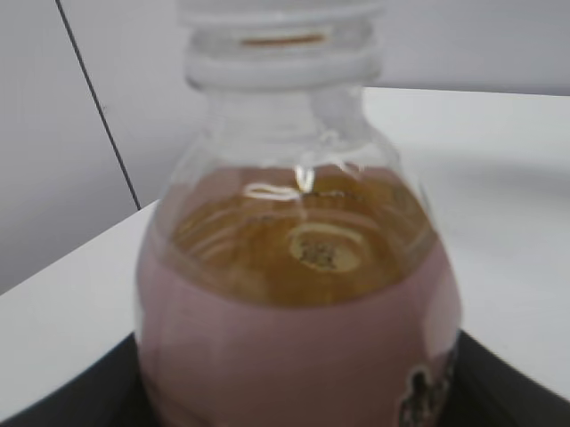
> Need depth of the spot at (47, 248) from the camera. I need it in cm. Round it. Answer in a sentence.
It's roughly 47 centimeters from the lens.
> distance from camera to the spot at (58, 345) in cm? Round it. Answer in a sentence.
It's 30 centimeters away.
> For the spot at (549, 44) and the spot at (59, 127), which is farther from the camera? Tell me briefly.
The spot at (549, 44).
> Say which is more distant from the camera: the spot at (92, 277) or the spot at (427, 49). Tell me briefly.
The spot at (427, 49), by depth.
> From this vantage point, how far off is the spot at (398, 106) in cm? Round it. Answer in a sentence.
The spot at (398, 106) sits about 57 centimeters away.
> what is distance between the spot at (58, 345) and the spot at (47, 248)
I need it in cm. Round it. Tell me briefly.
Looks like 21 centimeters.
> Estimate the true distance between the spot at (549, 44) and the spot at (427, 49). I need it in cm. Round it. Tell me briefly.
Somewhere around 15 centimeters.
